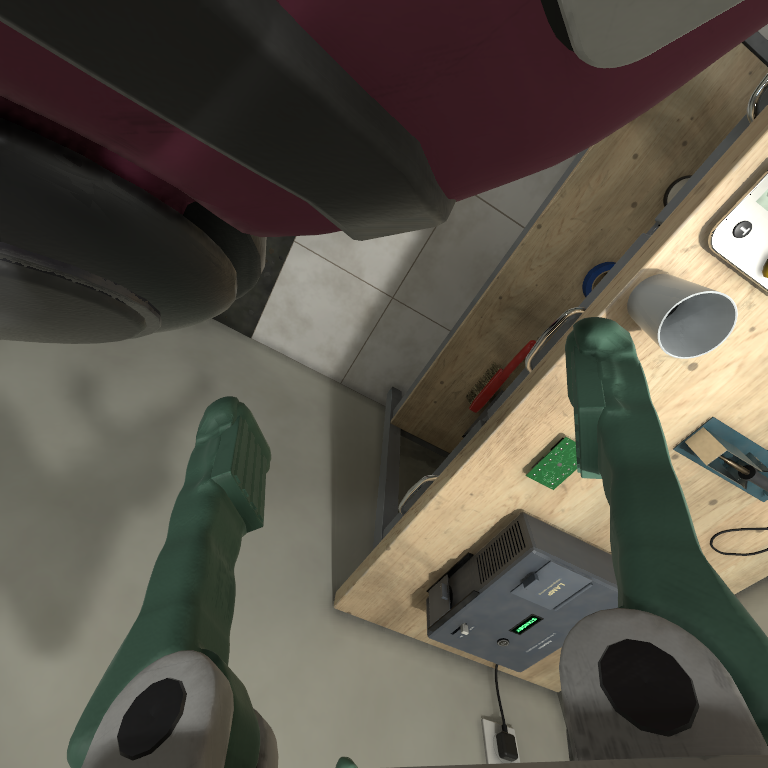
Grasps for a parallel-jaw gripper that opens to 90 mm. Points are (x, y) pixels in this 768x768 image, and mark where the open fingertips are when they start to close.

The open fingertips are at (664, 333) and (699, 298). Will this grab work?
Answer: No

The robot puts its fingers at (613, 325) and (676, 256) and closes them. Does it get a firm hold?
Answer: No

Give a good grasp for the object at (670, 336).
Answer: [[648, 347], [715, 281]]

